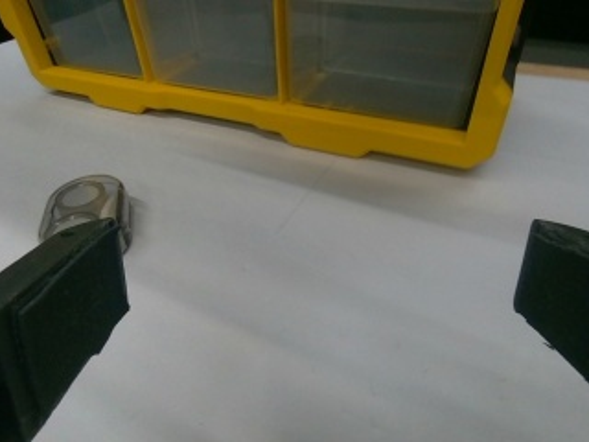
Figure out whether point 405,223 or point 177,395 is nearer the camera.

Point 177,395

How far is the oval case at 85,207 from me, looking through this camera? In m, please.

0.205 m

Which lies at a shorter distance from the camera: point 565,45 or point 240,94?

Point 240,94

Tell me how far into the scene point 575,162 sits, measured from the camera. In m, please.

0.251 m

